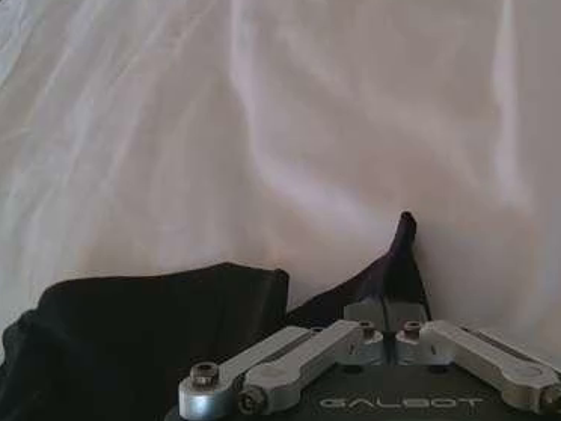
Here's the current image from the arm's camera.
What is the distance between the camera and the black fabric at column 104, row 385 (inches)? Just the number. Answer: 12.7
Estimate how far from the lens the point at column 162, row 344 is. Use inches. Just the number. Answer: 12.7
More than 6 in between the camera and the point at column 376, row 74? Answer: yes
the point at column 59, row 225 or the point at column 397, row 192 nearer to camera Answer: point at column 397, row 192
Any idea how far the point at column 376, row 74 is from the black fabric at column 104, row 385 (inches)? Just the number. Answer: 8.9
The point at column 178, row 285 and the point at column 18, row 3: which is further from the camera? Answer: point at column 18, row 3
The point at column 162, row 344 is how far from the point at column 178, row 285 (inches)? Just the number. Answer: 1.4
